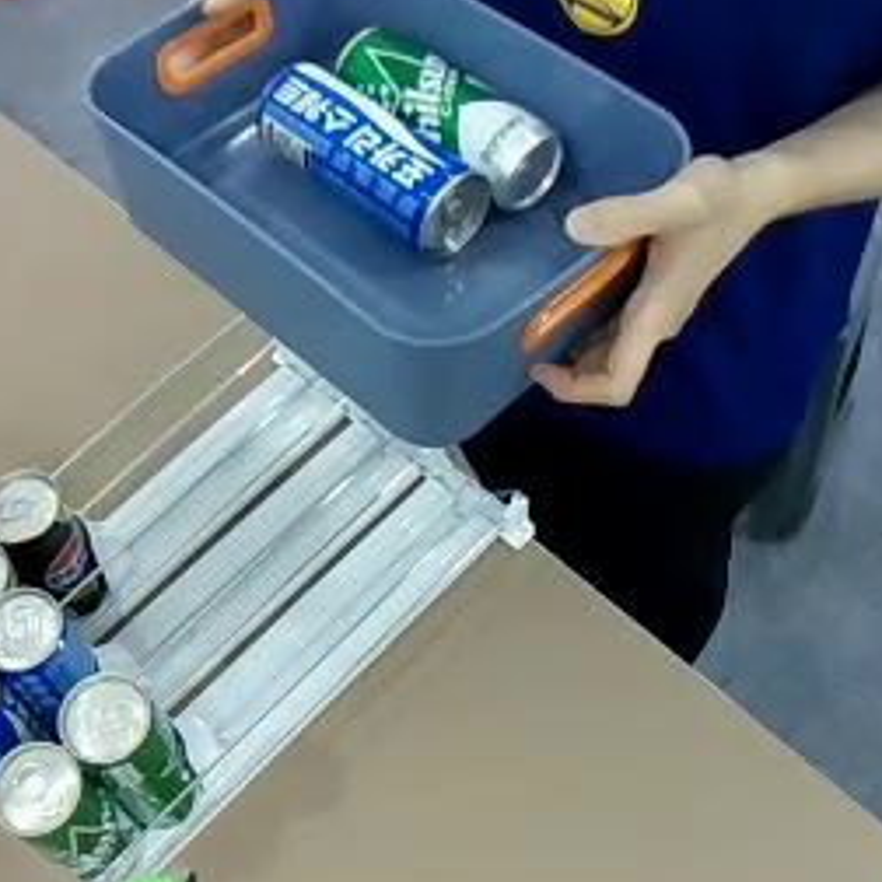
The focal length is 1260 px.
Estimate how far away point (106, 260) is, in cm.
97.3
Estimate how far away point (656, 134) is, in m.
0.615
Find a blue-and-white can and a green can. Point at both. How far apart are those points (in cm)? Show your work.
Blue-and-white can: at (327, 127), depth ≈ 63.2 cm
Green can: at (442, 103), depth ≈ 64.5 cm
Offset in the image plane ≈ 6.3 cm
Depth offset = 64.5 - 63.2 = 1.3 cm
Total distance = √(offset in the image plane² + depth offset²) = √(6.3² + 1.3²) = 6.4 cm
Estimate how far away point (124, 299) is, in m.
0.954
